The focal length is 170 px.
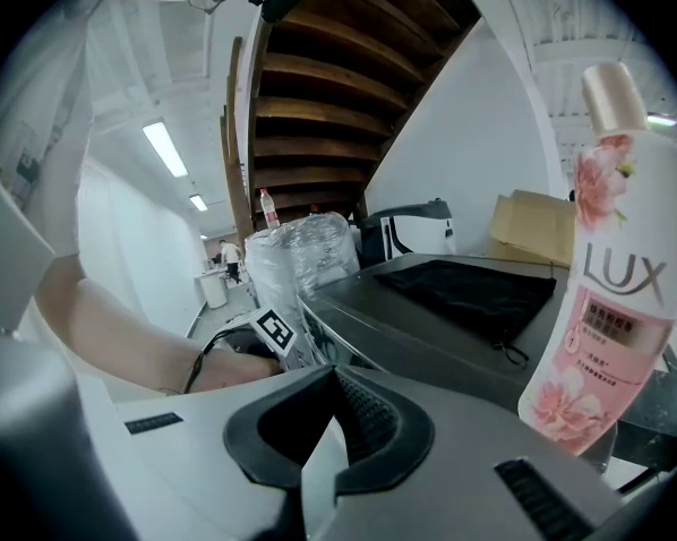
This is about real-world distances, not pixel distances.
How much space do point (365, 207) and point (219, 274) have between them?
10.775 feet

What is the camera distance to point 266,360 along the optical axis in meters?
0.19

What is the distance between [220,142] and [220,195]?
2062 mm

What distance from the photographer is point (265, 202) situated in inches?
35.10

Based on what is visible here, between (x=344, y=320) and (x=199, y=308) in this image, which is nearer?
(x=344, y=320)

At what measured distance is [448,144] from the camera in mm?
1019

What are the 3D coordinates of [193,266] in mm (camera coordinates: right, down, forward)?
(-3137, -123, 3069)

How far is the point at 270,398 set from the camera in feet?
0.21

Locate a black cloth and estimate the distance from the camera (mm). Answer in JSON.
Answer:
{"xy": [465, 289], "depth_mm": 286}

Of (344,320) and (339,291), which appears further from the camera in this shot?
(339,291)

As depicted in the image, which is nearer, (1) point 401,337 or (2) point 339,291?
(1) point 401,337

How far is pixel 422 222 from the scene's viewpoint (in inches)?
39.62

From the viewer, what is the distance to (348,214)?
2162 millimetres

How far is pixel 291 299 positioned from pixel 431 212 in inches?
38.98

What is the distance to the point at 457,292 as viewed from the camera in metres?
0.28

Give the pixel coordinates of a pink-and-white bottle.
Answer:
(614, 284)

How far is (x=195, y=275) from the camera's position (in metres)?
3.08

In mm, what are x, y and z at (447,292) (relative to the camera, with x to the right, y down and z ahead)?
(205, 40, 289)

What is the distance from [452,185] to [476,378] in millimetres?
1481
